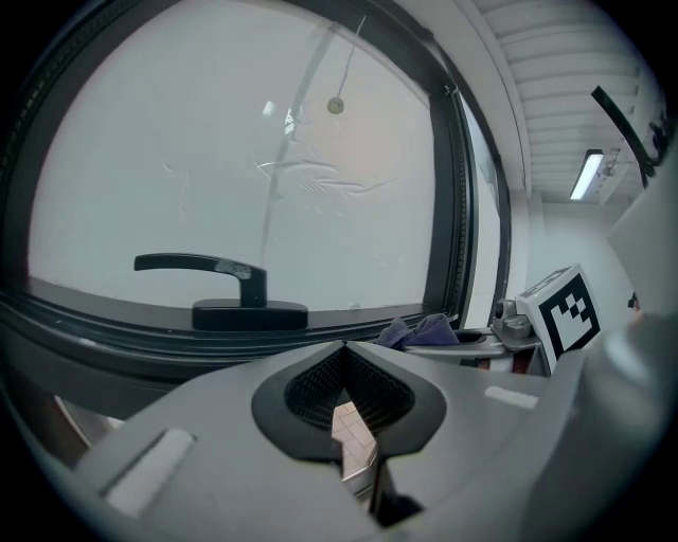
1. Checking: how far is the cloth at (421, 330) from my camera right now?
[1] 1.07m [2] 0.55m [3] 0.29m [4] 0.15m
[4]
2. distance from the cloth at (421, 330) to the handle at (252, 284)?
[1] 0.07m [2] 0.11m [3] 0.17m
[3]
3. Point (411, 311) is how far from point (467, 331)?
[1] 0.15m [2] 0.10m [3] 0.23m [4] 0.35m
[1]
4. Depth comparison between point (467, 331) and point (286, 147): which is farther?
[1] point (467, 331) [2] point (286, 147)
[2]
